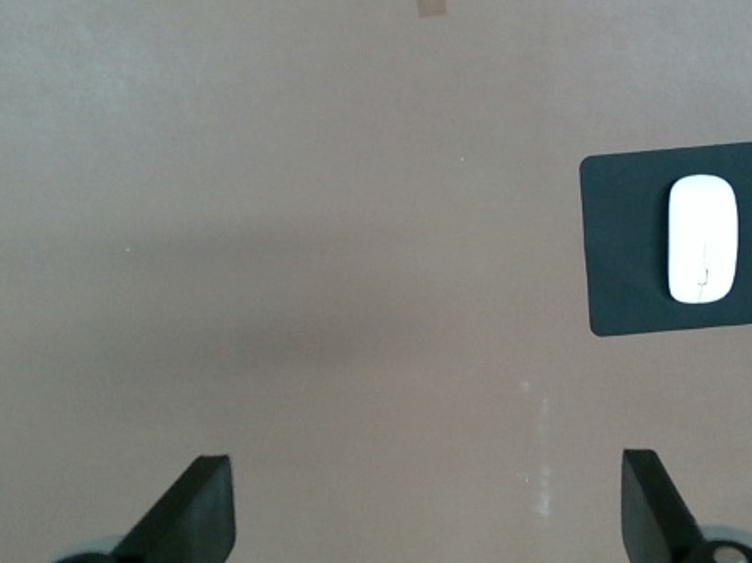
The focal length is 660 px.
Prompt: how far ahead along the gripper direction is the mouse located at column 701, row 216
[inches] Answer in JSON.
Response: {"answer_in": 15.6}

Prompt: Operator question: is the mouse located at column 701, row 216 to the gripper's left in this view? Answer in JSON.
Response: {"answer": false}

